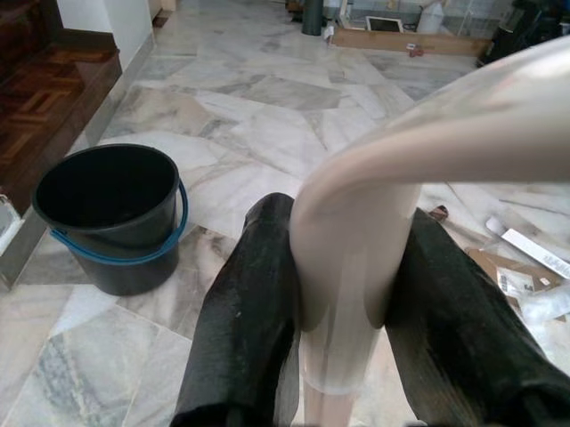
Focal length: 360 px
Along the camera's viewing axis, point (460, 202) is 49 inches out.
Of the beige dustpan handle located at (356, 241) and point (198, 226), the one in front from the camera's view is the beige dustpan handle located at (356, 241).
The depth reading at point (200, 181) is 48 inches.
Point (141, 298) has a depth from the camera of 34 inches.
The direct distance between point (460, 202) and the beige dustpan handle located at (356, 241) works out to 52 inches.
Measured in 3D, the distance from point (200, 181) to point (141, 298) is 18 inches.
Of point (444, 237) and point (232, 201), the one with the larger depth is point (232, 201).
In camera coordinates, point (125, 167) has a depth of 35 inches.
